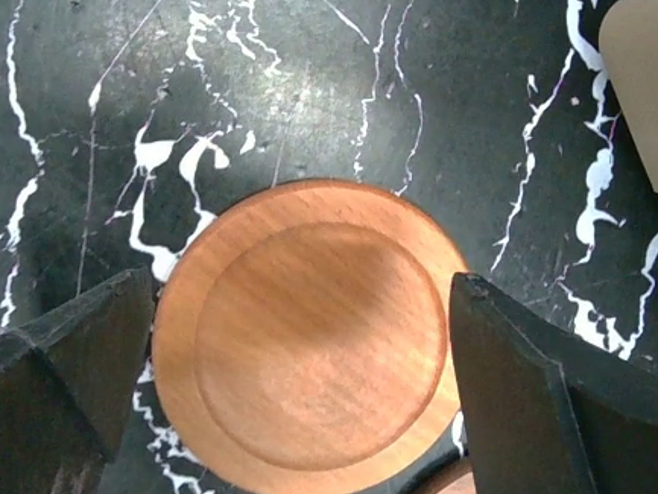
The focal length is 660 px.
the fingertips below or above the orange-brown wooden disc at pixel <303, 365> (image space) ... above
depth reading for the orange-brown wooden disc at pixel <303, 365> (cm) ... 17.8
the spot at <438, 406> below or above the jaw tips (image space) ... below
